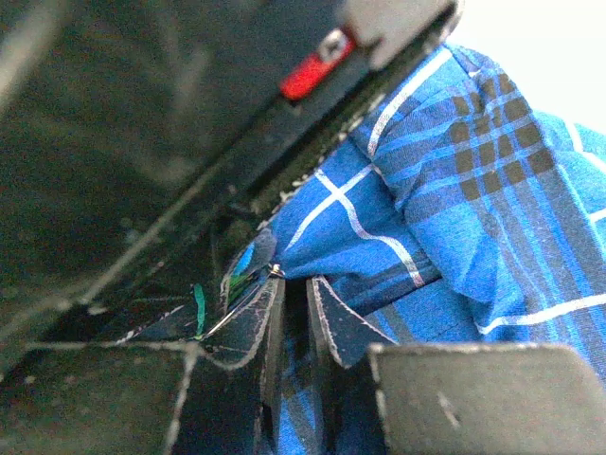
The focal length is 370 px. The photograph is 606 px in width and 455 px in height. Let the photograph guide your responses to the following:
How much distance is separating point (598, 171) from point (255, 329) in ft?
0.473

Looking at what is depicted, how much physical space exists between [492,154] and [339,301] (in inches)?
3.58

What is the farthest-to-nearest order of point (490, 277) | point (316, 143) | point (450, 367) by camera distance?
point (490, 277) > point (316, 143) > point (450, 367)

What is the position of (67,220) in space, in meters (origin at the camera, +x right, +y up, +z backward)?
(-0.031, 0.001, -0.049)

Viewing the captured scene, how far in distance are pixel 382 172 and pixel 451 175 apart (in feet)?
0.087

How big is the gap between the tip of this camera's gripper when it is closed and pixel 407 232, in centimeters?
4.9

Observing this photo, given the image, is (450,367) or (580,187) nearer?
(450,367)

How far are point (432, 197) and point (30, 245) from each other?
127mm

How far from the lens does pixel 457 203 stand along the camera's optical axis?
140 millimetres

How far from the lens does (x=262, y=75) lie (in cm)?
4.7

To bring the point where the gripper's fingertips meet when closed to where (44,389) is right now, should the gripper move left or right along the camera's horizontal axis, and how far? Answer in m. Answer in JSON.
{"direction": "left", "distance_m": 0.020}

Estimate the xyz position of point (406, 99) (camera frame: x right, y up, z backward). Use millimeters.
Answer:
(42, 51, -146)

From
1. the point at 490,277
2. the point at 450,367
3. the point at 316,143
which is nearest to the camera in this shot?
the point at 450,367

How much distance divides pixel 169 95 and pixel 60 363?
3.0 cm

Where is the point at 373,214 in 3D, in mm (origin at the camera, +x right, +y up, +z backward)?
(30, 5, -151)

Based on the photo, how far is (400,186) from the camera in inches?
5.63

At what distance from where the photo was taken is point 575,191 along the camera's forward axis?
0.137 m

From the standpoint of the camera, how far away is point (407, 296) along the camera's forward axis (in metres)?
0.145

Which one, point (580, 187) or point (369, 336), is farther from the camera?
point (580, 187)

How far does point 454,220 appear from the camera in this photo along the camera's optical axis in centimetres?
13.8

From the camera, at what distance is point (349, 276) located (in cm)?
14.6

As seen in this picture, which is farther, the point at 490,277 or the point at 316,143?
the point at 490,277

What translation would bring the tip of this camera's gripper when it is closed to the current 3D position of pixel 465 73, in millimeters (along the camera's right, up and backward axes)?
(70, 84, -2)

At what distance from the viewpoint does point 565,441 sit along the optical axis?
29 mm

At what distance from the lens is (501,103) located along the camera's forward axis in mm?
149

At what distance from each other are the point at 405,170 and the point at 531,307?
6.7 centimetres
